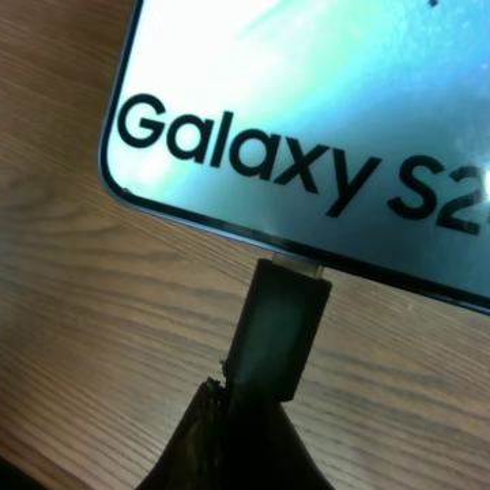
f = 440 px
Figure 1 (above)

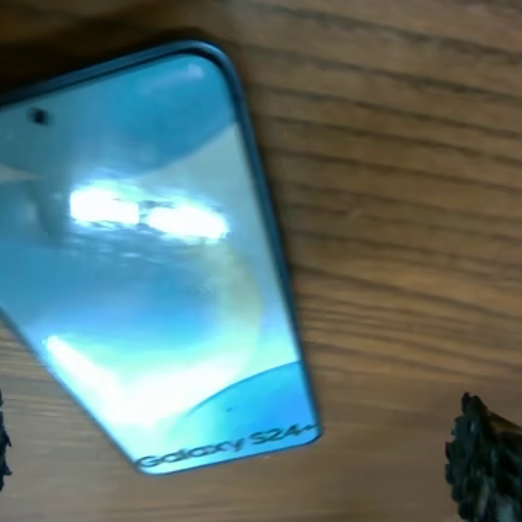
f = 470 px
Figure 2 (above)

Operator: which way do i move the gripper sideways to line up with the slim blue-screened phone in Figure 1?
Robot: right
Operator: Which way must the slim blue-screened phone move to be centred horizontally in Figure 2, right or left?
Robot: right
